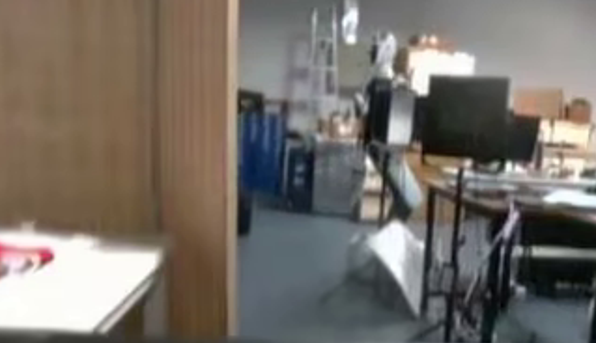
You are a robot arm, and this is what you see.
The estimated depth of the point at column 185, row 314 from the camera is 51 in.
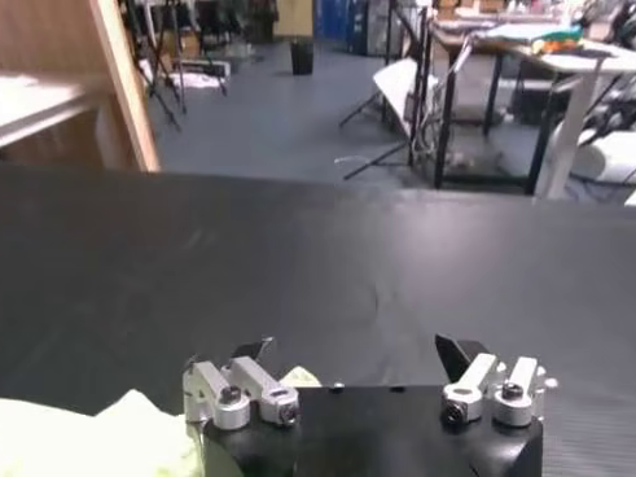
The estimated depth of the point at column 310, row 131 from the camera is 128 in.
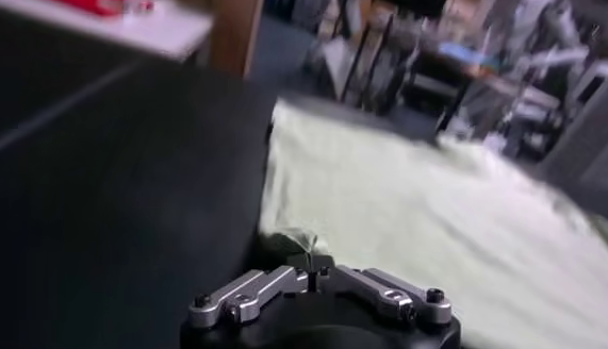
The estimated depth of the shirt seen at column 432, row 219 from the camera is 18 in.
